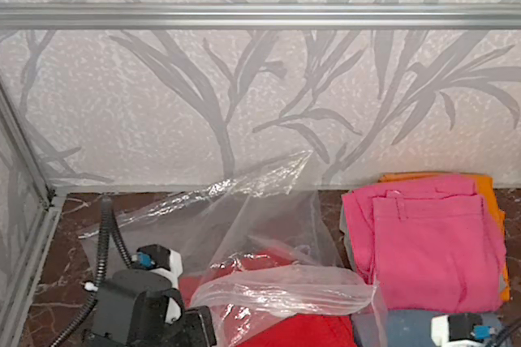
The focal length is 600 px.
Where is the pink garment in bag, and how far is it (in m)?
(424, 244), 1.025 m
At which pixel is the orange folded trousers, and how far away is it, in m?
(491, 202), 1.157 m
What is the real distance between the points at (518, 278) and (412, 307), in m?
0.229
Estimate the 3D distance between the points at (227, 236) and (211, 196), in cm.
22.9
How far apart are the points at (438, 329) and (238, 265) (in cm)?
36.9
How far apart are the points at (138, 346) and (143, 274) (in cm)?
7.3
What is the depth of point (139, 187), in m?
1.259
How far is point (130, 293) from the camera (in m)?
0.542
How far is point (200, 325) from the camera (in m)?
0.658
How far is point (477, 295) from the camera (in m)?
0.999
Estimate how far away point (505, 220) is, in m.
1.165
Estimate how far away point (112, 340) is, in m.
0.548
